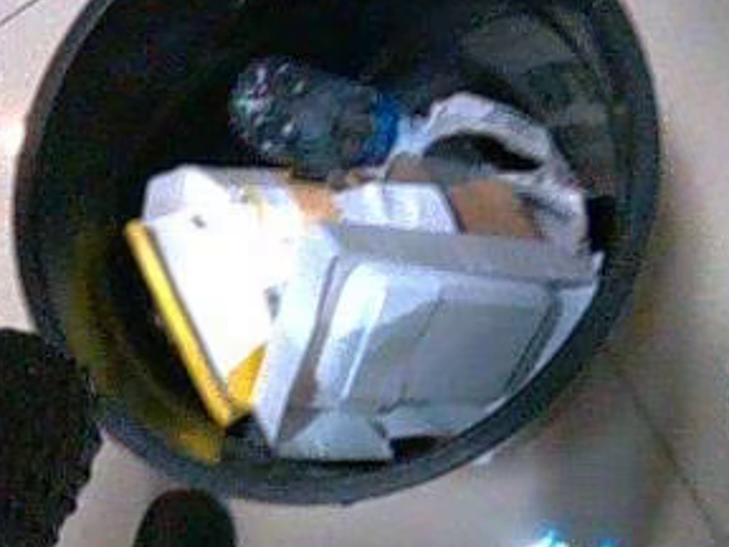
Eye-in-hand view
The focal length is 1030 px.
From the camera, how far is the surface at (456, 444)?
343 mm
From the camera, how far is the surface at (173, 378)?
457 mm
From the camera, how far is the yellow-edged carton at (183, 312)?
456 mm
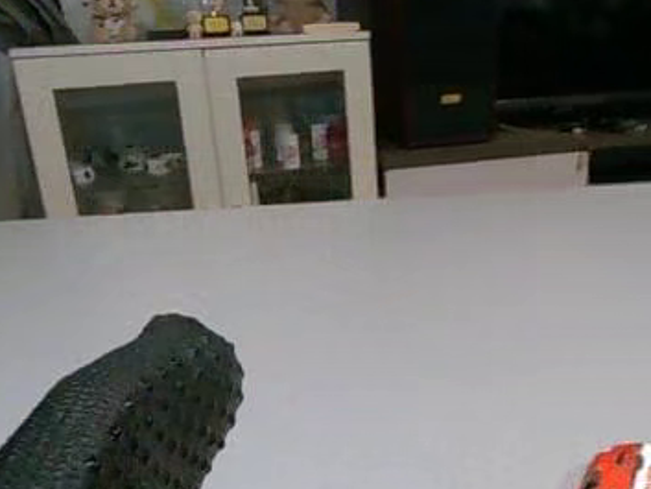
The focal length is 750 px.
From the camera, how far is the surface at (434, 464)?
365 mm
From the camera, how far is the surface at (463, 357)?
472 mm
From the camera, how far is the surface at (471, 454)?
369 mm
